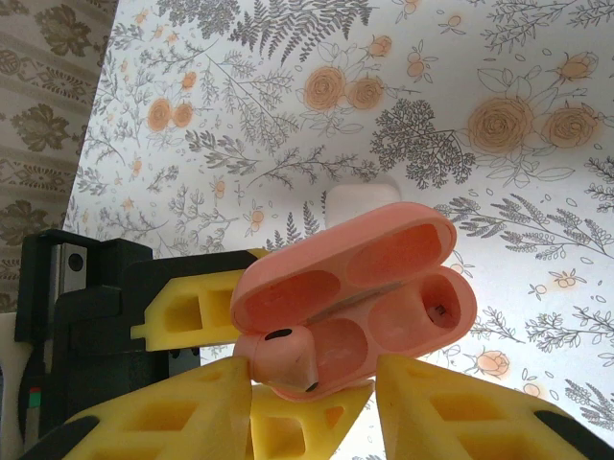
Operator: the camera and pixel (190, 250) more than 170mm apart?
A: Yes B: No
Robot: A
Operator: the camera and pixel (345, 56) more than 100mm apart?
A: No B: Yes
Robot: B
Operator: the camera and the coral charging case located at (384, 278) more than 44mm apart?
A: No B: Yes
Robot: B
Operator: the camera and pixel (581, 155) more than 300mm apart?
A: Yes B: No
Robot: B
